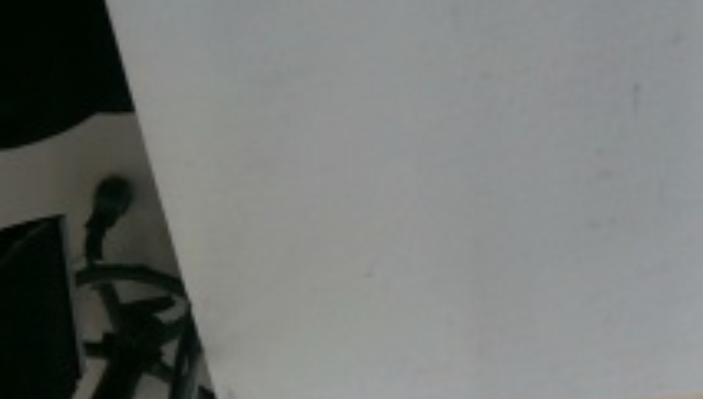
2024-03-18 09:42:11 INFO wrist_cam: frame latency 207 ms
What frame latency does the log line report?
207 ms
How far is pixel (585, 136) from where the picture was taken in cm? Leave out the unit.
34.7
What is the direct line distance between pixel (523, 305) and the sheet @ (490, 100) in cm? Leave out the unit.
11.6
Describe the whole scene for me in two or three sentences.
Most of the view is taken up by a flat, pale grey surface with a few faint marks on it. Along the left side, beyond its slanted edge, there are dark shapes, including a tangle of curved and straight black parts against a lighter background. The picture is dim and a bit blurry.
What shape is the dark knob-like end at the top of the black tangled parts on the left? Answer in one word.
Round
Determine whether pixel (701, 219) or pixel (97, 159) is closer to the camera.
pixel (701, 219)
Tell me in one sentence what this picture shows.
A plain pale grey surface fills most of the picture, with some dark objects visible past its edge on the left.
